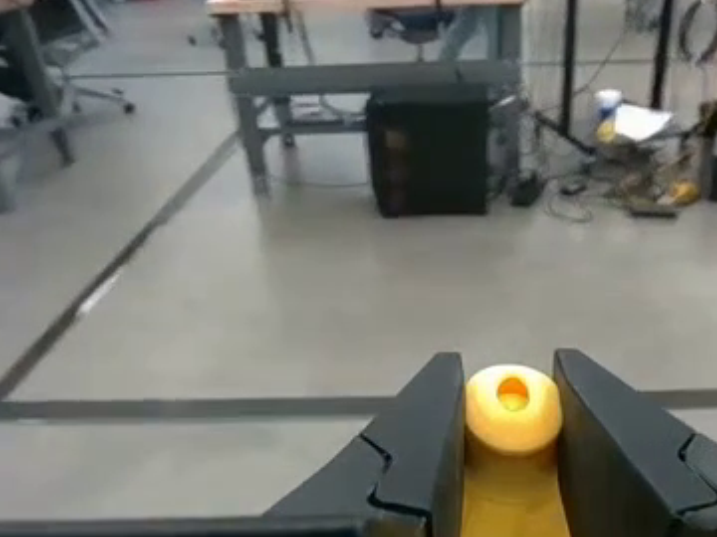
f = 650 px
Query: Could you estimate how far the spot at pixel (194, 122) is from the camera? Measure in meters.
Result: About 3.97 meters from the camera.
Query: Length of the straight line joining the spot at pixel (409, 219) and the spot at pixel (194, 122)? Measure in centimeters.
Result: ~184 centimeters
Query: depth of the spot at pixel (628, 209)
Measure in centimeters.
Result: Around 258 centimeters.
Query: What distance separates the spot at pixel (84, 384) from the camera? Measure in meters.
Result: Somewhere near 2.00 meters.
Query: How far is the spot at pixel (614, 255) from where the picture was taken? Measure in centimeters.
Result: About 230 centimeters.
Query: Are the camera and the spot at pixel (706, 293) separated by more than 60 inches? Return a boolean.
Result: True
